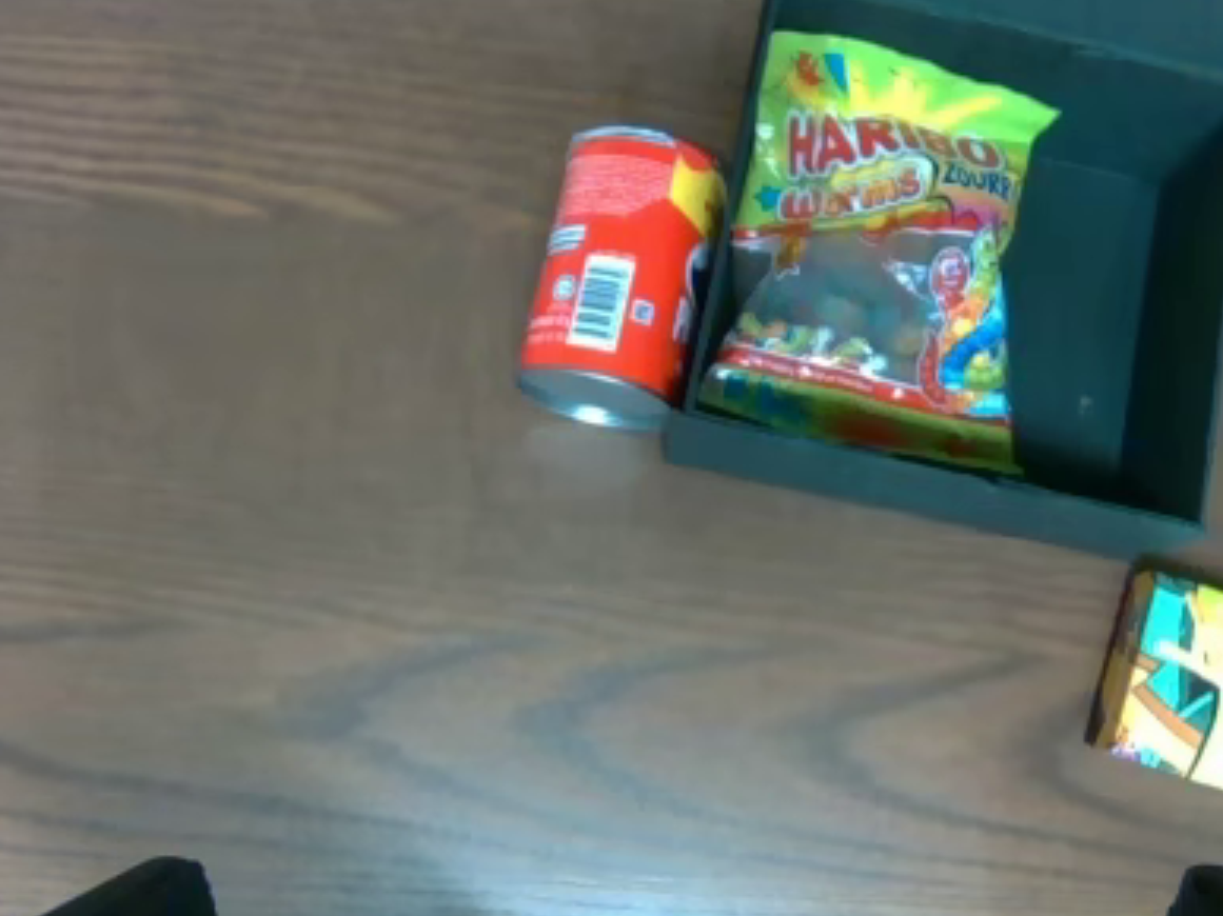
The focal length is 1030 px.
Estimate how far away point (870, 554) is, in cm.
44.9
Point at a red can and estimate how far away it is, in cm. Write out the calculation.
Location: (643, 187)
Edge pixels: (547, 259), (697, 294)
Size in pixels = √((697 - 547)² + (294 - 259)²) = 154 px
True size ≈ 6.1 cm
Distance = focal length · true size / size in pixels = 1030 · 6.1 / 154 = 40.8 cm
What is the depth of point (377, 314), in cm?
45.2
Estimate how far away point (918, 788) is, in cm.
43.7
